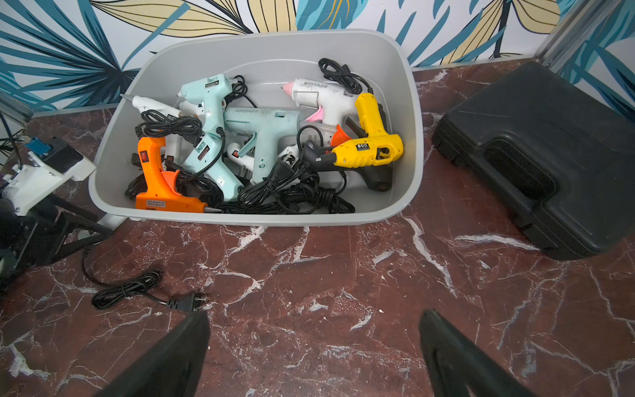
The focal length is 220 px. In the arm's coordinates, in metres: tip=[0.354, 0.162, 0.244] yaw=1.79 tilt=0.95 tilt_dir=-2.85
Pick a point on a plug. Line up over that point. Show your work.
Plug: at (188, 303)
Spot straight below the gripper: (330, 322)
Error right in the picture ~ -0.195 m
Error up in the picture ~ 0.020 m
Picture right, in the arm's axes = (cos(yaw), sin(yaw)) = (cos(1.79), sin(1.79)) = (-0.217, 0.976)
Picture up, in the arm's axes = (-sin(yaw), cos(yaw)) = (-0.976, -0.217)
Move = error right * picture right + error up * picture up = -0.195 * (-0.217, 0.976) + 0.020 * (-0.976, -0.217) = (0.023, -0.195) m
Target = tip + move = (0.354, 0.162) + (0.023, -0.195) = (0.377, -0.033) m
Length of the move = sqrt(0.023**2 + (-0.195)**2) = 0.196 m
Lined up to begin with (within 0.02 m)? 0.196 >= 0.02, so no
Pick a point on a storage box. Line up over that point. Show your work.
Storage box: at (275, 47)
Spot straight below the gripper: (330, 322)
Error right in the picture ~ -0.087 m
Error up in the picture ~ 0.421 m
Picture right, in the arm's axes = (cos(yaw), sin(yaw)) = (cos(1.79), sin(1.79)) = (-0.217, 0.976)
Picture up, in the arm's axes = (-sin(yaw), cos(yaw)) = (-0.976, -0.217)
Move = error right * picture right + error up * picture up = -0.087 * (-0.217, 0.976) + 0.421 * (-0.976, -0.217) = (-0.392, -0.176) m
Target = tip + move = (0.354, 0.162) + (-0.392, -0.176) = (-0.038, -0.014) m
Length of the move = sqrt((-0.392)**2 + (-0.176)**2) = 0.430 m
Lined up to begin with (within 0.02 m)? 0.430 >= 0.02, so no
